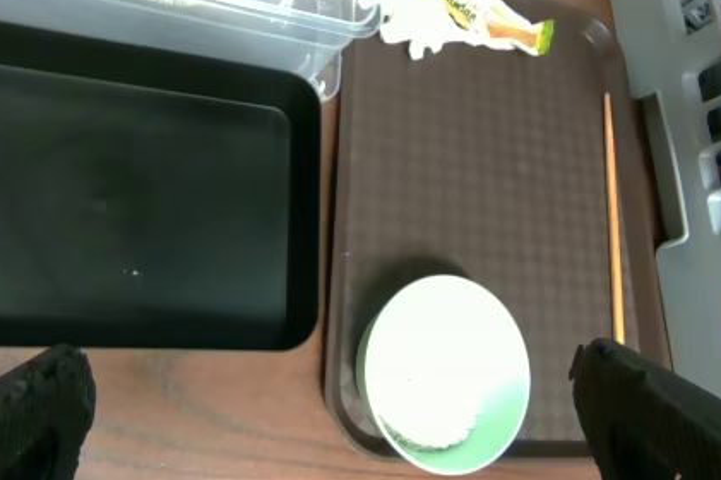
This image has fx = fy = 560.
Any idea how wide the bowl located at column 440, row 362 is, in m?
0.114 meters wide.
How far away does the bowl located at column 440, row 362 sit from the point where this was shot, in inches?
The bowl located at column 440, row 362 sits about 15.2 inches away.
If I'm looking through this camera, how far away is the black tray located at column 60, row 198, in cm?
The camera is 34.9 centimeters from the black tray located at column 60, row 198.
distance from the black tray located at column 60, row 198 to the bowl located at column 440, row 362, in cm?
About 27.5 centimeters.
